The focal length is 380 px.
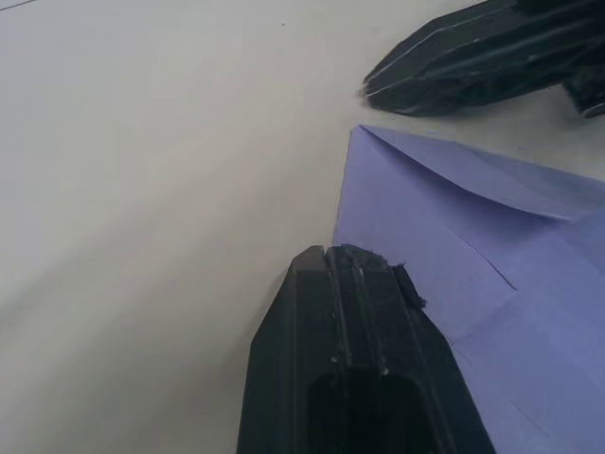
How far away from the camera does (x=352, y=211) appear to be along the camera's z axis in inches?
4.25

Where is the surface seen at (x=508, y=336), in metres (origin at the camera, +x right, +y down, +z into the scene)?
(0.049, 0.026, 0.089)

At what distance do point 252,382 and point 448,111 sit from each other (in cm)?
12.5

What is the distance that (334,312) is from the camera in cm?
6.3

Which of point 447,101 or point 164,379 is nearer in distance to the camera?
point 164,379

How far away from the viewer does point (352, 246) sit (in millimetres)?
84

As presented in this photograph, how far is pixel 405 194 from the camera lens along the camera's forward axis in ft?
0.352

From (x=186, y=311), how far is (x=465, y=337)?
0.227 feet

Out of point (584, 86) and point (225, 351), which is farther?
point (584, 86)

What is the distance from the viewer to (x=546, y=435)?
0.258 ft

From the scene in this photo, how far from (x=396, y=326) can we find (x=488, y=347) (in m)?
0.042

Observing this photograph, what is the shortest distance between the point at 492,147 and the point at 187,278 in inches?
4.44

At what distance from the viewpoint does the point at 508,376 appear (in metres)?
0.086

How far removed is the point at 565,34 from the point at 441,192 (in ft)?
0.201

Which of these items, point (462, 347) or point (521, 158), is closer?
point (462, 347)

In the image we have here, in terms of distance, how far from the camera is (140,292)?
97 millimetres

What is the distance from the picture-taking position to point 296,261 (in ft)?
0.255

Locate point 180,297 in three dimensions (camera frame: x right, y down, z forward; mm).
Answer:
(-31, 18, 97)

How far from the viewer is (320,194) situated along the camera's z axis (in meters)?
0.118

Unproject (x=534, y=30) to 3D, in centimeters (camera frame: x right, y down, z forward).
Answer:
(6.9, -5.9, 11.0)

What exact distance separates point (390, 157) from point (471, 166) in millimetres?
26
